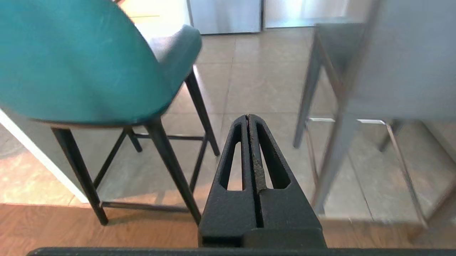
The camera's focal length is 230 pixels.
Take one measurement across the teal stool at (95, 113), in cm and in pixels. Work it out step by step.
Actual size ≈ 52.8 cm
Opposite edges: (19, 113), (206, 113)
Apparent size = 206 - 19 = 187 px
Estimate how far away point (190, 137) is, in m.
1.021
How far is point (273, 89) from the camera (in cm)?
143.7
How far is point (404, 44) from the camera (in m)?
0.342
